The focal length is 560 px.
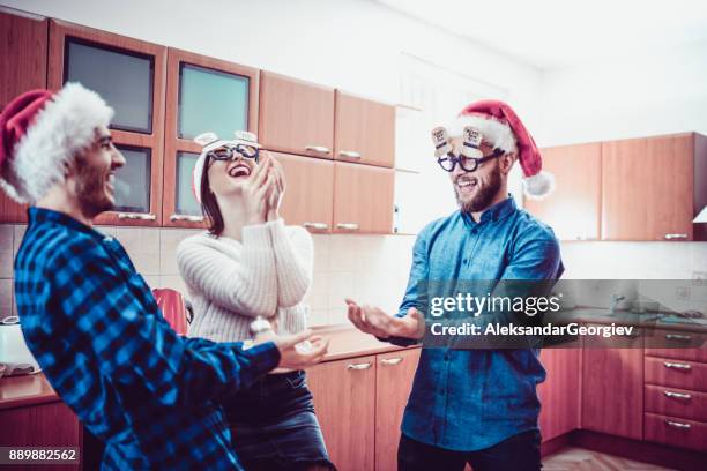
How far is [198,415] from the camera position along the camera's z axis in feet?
3.62

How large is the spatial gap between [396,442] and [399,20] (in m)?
2.75

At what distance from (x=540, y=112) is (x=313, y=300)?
3096 mm

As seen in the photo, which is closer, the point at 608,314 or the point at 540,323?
the point at 540,323

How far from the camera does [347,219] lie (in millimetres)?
2965

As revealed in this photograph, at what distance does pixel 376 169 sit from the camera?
3109 millimetres

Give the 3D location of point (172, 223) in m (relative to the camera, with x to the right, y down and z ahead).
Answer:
(-0.74, -0.05, 2.29)

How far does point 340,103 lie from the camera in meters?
2.91

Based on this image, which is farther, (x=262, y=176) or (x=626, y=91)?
(x=626, y=91)

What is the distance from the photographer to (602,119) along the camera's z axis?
4.81 m

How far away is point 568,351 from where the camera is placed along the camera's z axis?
406 cm

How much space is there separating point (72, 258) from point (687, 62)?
15.8ft

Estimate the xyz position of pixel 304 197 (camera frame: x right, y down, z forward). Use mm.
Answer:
(-242, -185, 2758)

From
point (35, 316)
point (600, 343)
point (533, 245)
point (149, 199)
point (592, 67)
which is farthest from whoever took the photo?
point (592, 67)

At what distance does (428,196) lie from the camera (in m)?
4.21

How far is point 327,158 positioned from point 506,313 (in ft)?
5.08

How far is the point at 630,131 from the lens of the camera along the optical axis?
464 cm

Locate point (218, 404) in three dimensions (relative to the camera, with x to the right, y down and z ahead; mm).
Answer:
(-286, 360, 1189)

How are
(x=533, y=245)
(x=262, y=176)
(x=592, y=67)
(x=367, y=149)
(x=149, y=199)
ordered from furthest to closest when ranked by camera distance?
1. (x=592, y=67)
2. (x=367, y=149)
3. (x=149, y=199)
4. (x=533, y=245)
5. (x=262, y=176)

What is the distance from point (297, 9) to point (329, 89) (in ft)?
2.45

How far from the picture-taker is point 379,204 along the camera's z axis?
313 centimetres

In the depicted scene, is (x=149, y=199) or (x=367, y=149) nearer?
(x=149, y=199)

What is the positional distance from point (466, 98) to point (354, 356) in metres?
2.68
